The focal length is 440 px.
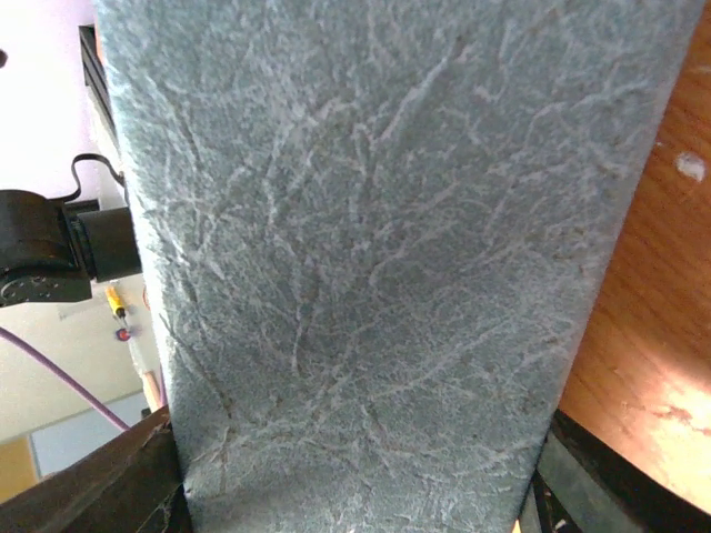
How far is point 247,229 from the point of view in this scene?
63 mm

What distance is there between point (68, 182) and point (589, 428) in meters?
0.767

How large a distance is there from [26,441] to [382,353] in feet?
6.069

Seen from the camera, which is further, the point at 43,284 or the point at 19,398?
the point at 19,398

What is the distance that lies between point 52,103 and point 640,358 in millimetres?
701

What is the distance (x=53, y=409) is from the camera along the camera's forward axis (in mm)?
1401

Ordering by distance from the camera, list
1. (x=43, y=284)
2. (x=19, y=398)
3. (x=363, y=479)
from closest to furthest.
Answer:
(x=363, y=479)
(x=43, y=284)
(x=19, y=398)

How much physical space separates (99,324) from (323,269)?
1190 millimetres

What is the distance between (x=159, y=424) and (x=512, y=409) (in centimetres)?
6.1

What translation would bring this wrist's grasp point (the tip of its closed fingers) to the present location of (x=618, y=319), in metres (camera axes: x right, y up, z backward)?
(0.061, 0.020, -0.007)

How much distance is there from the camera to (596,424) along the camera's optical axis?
0.113 meters

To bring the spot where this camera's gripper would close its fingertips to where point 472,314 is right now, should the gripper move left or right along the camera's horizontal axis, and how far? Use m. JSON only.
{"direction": "right", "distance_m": 0.017}

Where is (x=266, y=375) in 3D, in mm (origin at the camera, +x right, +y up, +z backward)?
(-14, -18, -70)

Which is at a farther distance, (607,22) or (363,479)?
(363,479)

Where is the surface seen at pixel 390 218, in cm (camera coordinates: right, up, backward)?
(0.5, 0.7, -6.2)

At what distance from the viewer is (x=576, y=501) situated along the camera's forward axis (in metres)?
0.067

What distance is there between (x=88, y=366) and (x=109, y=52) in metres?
1.355

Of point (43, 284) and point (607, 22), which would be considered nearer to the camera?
point (607, 22)

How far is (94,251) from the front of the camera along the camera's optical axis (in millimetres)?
361

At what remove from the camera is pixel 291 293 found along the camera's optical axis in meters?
0.066

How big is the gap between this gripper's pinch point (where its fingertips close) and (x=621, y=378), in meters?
0.065

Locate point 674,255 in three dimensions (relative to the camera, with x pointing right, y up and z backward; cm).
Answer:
(6.7, 0.2, -9.0)

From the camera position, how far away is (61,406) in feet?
4.632

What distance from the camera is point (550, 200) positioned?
0.061 m

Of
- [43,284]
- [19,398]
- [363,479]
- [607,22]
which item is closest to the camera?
[607,22]

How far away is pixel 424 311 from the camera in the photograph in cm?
6.7

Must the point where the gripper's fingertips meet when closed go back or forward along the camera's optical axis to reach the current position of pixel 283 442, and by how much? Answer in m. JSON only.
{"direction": "back", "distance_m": 0.025}
